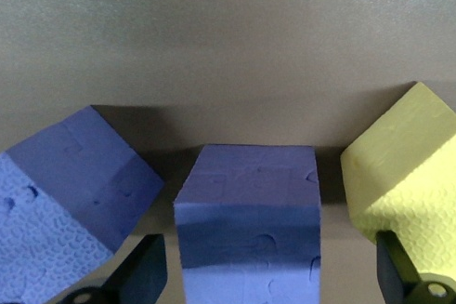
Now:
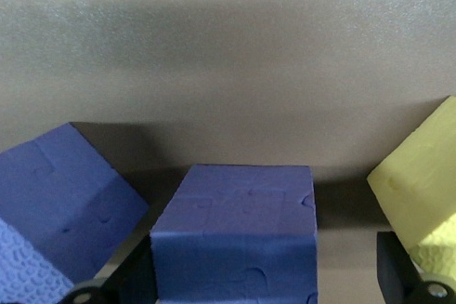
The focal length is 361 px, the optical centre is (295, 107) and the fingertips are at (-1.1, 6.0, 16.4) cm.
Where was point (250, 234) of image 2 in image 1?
[262, 205]
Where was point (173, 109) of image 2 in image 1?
[186, 93]
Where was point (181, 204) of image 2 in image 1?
[198, 179]
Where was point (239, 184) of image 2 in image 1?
[249, 162]
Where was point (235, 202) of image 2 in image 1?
[247, 177]
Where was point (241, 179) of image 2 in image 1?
[251, 158]
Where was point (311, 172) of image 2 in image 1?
[313, 151]
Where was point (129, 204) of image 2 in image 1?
[147, 180]
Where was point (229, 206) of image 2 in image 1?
[242, 181]
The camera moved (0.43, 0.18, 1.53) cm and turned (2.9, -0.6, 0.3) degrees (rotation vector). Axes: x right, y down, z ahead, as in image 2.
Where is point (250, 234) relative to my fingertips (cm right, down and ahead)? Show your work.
Match in image 1: (262, 205)
Lens distortion: small
Without the rotation = (262, 205) rotated by (-2.9, 0.6, -0.3) degrees = (266, 225)
Parallax in x = 266 - 250 = 16 px
Pixels from centre = 266 - 295 = -29 px
Depth = (focal length * move right - pixels from centre * move ahead) / parallax = (361 * 0.43 - (-29) * 1.53) / 16 = (155.23 - (-44.37)) / 16 = 199.6 / 16 = 12.5 cm
Right of the camera = (x - centre x) * depth / focal length = (250 - 295) * 12.5 / 361 = -1.6 cm
Down from the camera = (y - centre y) * depth / focal length = (234 - 107) * 12.5 / 361 = 4.4 cm
Offset = (right, down, depth) - fingertips = (-1.6, 4.4, 12.5) - (-1.1, 6.0, 16.4) = (-0.5, -1.6, -3.9) cm
Would closing now pinch that exact spot? no
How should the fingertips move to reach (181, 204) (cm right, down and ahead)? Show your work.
Match in image 1: (198, 179)
Lens distortion: small
Without the rotation = (198, 179) rotated by (-2.9, 0.6, -0.3) degrees = (201, 198)
Parallax in x = 201 - 181 = 20 px
Pixels from centre = 201 - 295 = -94 px
Depth = (focal length * move right - pixels from centre * move ahead) / parallax = (361 * 0.43 - (-94) * 1.53) / 20 = (155.23 - (-143.82)) / 20 = 299.05 / 20 = 15.0 cm
Right of the camera = (x - centre x) * depth / focal length = (181 - 295) * 15.0 / 361 = -4.7 cm
Down from the camera = (y - centre y) * depth / focal length = (204 - 107) * 15.0 / 361 = 4.0 cm
Offset = (right, down, depth) - fingertips = (-4.7, 4.0, 15.0) - (-1.1, 6.0, 16.4) = (-3.6, -2.0, -1.4) cm
Would closing now pinch that exact spot? no
